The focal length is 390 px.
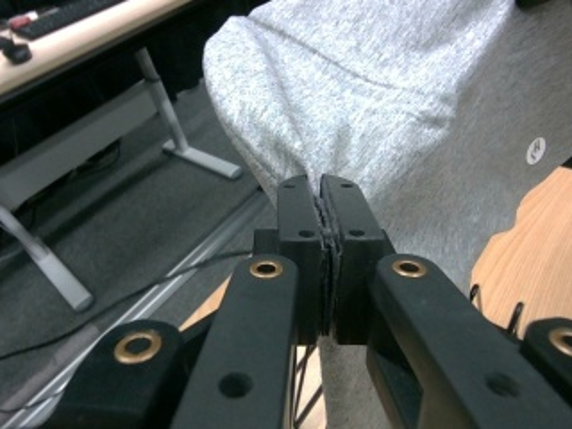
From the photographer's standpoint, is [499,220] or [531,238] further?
[531,238]

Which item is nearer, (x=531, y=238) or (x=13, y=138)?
(x=531, y=238)

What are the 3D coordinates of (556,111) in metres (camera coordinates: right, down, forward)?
(0.150, -0.057, 0.212)

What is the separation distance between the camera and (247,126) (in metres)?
0.16

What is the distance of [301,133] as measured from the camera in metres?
0.16

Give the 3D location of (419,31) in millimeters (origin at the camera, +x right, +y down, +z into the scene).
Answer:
(62, -85, 178)

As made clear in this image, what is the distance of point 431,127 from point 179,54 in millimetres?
2303

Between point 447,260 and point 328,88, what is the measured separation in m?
0.10

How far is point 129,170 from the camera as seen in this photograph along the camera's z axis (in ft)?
6.19

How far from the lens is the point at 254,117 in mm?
160

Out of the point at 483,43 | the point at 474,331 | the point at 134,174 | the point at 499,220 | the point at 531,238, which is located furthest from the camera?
the point at 134,174

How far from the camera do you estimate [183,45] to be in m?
2.19

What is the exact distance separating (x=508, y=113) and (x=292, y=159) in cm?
12.2

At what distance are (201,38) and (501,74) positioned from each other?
2.37 m

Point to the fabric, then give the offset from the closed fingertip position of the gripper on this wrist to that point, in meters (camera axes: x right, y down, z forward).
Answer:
[374, 108], offset (0.029, -0.054, 0.057)

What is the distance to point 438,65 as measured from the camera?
169 mm

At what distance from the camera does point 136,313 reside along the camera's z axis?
1276 mm

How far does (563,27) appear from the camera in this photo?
19.3cm
